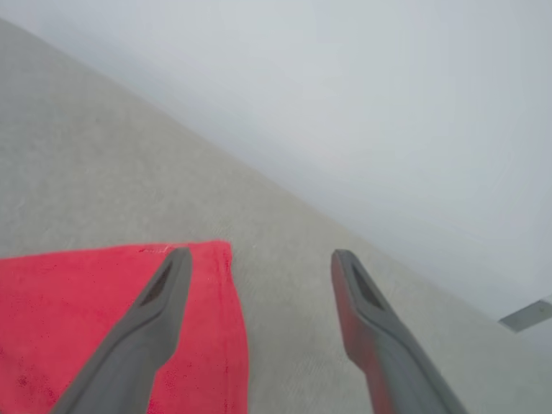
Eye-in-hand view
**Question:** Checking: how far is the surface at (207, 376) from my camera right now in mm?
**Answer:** Approx. 260 mm.

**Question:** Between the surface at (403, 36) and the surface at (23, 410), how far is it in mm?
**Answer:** Approx. 463 mm.

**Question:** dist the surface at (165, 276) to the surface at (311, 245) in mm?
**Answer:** Approx. 279 mm.

